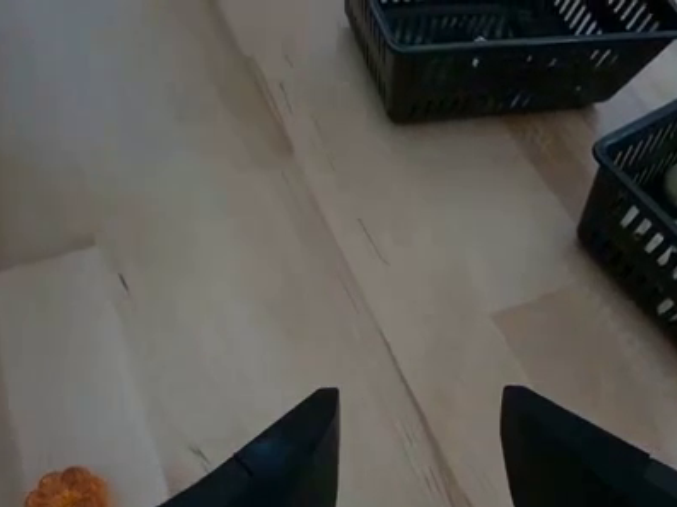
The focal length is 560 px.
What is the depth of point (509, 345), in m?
0.226
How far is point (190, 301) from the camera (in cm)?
21.5
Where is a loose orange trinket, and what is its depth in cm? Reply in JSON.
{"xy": [69, 495], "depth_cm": 17.2}
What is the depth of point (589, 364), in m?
0.227
